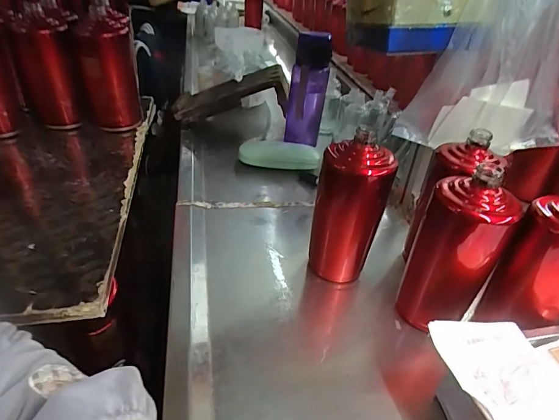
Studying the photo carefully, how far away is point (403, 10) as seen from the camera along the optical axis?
16.96 inches

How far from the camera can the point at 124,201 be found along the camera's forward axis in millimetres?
512

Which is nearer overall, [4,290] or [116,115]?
[4,290]

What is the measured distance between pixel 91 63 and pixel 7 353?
50.8 centimetres

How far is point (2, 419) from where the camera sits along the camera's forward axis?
23.9cm

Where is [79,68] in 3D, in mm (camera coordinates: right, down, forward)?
(-340, -240, 650)

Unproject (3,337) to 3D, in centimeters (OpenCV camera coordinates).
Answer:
(-20.5, 9.5, 28.4)

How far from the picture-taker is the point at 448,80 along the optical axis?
19.23 inches

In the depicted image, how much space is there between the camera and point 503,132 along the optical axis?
0.52 metres

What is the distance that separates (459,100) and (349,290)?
0.29 metres

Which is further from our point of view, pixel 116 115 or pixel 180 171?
pixel 180 171

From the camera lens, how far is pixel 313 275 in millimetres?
532

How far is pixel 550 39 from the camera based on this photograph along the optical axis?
45.1 cm

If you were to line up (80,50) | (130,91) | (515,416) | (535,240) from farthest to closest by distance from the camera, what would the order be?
(130,91)
(80,50)
(535,240)
(515,416)

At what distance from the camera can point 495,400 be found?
0.30m

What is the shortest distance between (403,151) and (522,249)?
37.1 centimetres

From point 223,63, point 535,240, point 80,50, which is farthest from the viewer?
point 223,63

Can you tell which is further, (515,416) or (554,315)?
(554,315)

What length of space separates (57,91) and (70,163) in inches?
6.16

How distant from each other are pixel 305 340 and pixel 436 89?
15.99 inches

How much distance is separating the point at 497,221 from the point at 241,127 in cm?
69.4

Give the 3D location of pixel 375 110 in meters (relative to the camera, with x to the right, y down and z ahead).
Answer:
(0.210, -0.218, 0.839)

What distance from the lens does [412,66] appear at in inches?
39.51
